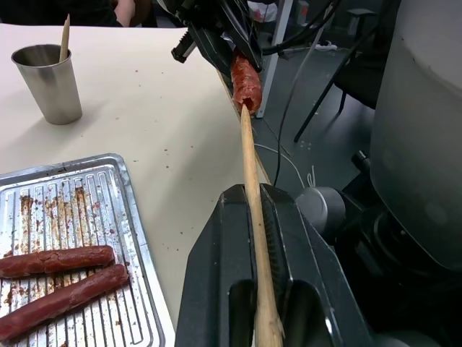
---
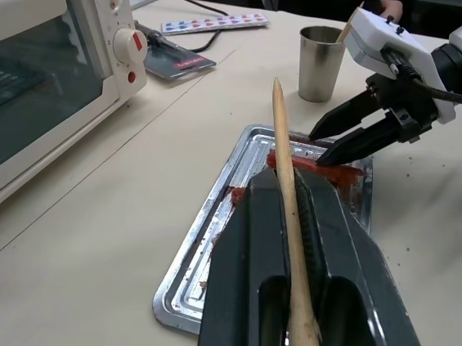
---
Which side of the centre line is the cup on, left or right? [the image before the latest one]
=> Left.
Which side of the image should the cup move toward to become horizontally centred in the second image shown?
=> Left.
